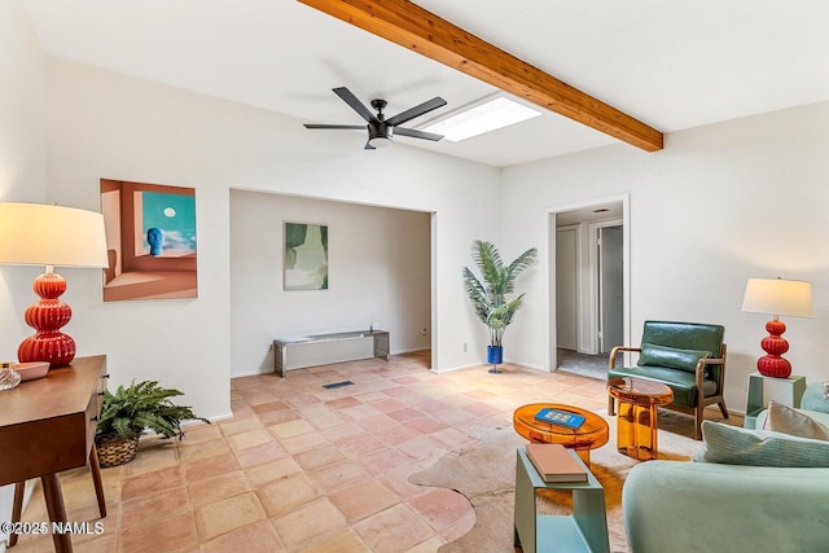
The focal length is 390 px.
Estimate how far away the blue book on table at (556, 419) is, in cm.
248.5
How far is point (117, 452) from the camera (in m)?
2.75
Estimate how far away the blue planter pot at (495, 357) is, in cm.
550.0
